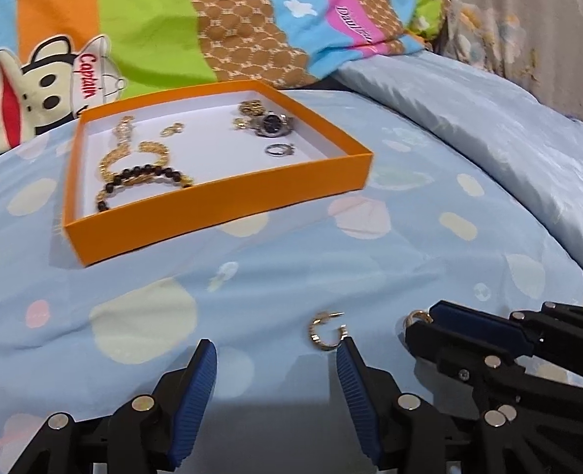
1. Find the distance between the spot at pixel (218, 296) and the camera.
Approx. 14.4 centimetres
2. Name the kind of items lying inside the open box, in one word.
Jewelry
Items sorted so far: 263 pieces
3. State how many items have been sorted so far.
263 pieces
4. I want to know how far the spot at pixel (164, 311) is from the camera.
Approx. 13.4 centimetres
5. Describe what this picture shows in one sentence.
Black gripper fingers are near a small open ring on a pale blue spotted fabric, with an orange-sided, white-bottomed box of jewelry behind it.
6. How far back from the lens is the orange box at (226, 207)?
Approx. 17.5 centimetres
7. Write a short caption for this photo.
Gripper reaching for a small ring
